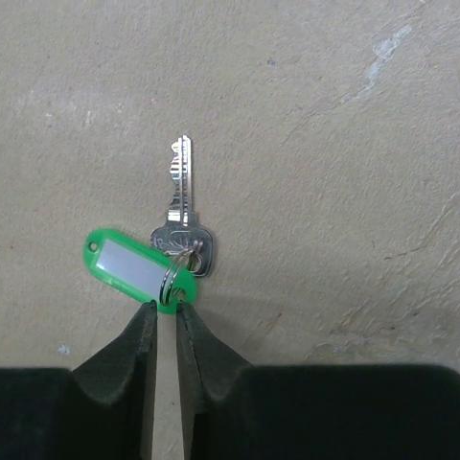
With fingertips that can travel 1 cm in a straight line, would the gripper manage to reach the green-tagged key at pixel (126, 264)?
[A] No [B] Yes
A
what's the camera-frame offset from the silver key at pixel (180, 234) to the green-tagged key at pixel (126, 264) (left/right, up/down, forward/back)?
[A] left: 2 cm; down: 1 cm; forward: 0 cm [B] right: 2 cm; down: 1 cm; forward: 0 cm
A
